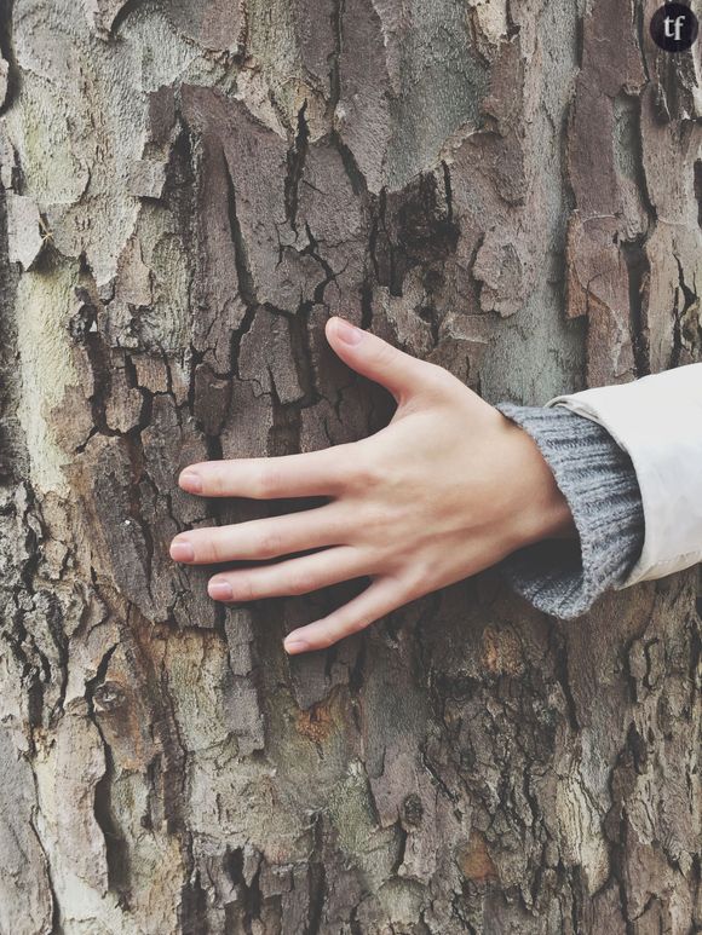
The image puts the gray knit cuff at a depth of 437 mm.
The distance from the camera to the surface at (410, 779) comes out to 480 mm.
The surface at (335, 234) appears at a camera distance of 443 mm.
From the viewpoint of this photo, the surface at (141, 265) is 440 mm away.
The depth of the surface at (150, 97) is 429 mm.
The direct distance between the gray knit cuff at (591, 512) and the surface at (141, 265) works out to 231 mm.
